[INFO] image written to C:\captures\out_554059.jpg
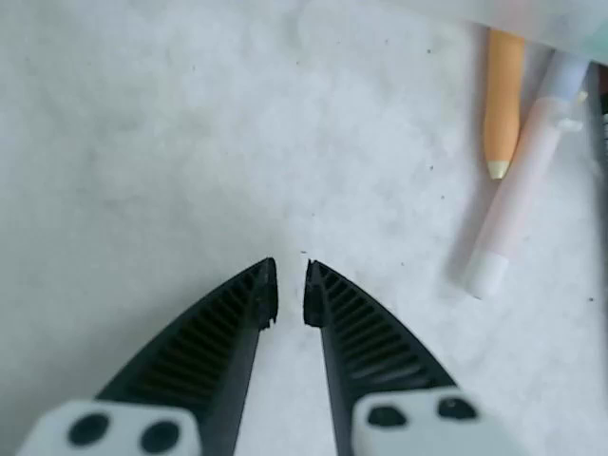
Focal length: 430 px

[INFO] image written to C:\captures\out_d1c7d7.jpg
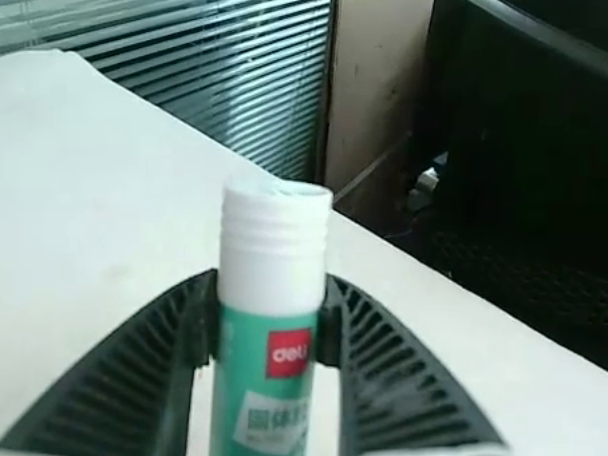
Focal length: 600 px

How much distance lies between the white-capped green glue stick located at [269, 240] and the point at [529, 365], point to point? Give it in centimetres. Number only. 42.3
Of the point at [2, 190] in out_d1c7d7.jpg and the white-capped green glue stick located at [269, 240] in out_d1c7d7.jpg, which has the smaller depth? white-capped green glue stick located at [269, 240] in out_d1c7d7.jpg
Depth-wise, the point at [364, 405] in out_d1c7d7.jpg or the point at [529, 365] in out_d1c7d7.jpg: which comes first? point at [364, 405] in out_d1c7d7.jpg
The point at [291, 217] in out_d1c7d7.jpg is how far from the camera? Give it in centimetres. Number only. 12.6
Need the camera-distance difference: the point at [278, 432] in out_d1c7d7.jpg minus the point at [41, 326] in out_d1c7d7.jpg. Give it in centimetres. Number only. -28.4
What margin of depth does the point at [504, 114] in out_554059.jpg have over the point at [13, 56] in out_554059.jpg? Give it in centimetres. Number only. 2.6
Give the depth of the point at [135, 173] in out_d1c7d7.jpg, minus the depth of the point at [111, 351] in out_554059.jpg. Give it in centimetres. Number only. 41.5
